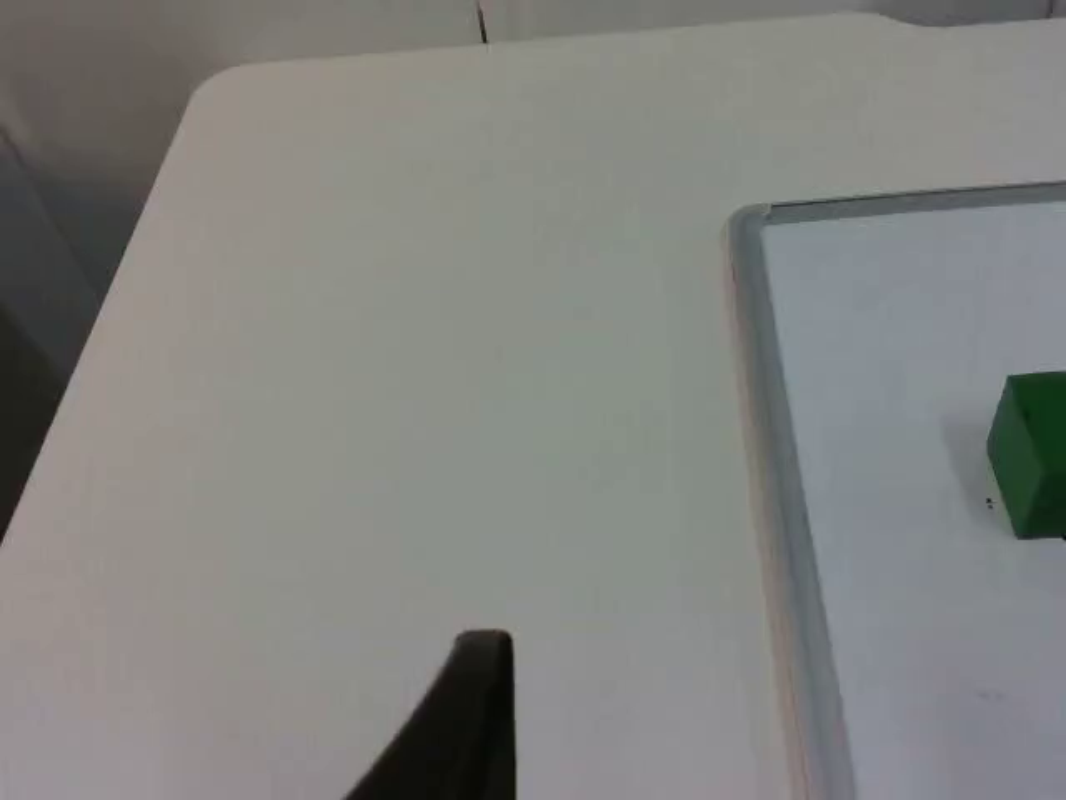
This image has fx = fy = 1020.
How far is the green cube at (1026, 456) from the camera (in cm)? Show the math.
Physical span ≈ 6.8 cm
Endpoints: (1026, 374), (1026, 539)
Apparent span = 539 - 374 = 165 px
Distance = focal length × physical span / apparent span = 1020 × 6.8 / 165 = 42.0 cm
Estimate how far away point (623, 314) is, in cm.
55.5
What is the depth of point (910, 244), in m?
0.56
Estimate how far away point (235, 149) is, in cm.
70.5
